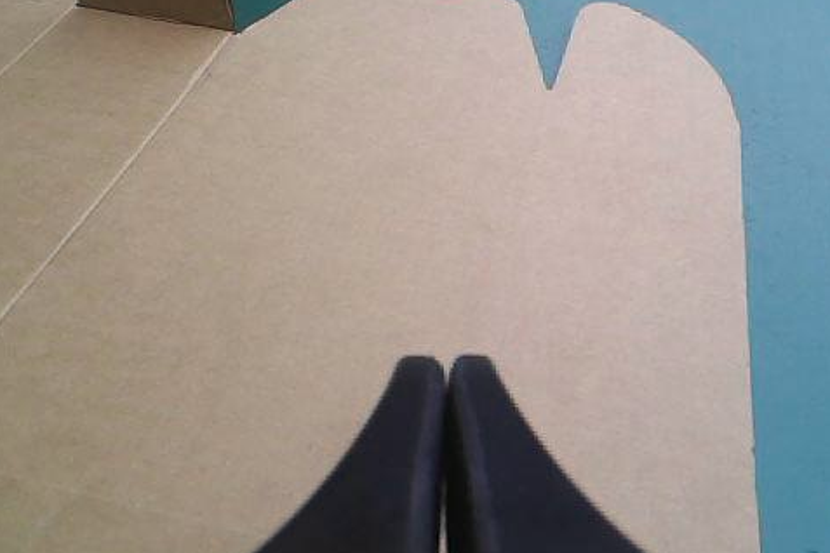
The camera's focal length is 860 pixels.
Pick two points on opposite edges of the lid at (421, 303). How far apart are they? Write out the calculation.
True span ≈ 29.6 cm
Edge pixels: (8, 317), (746, 292)
Span in pixels = √((746 - 8)² + (317 - 292)²) = 738 px
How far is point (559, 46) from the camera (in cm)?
50.4
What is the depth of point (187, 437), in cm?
29.6
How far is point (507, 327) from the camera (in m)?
0.341
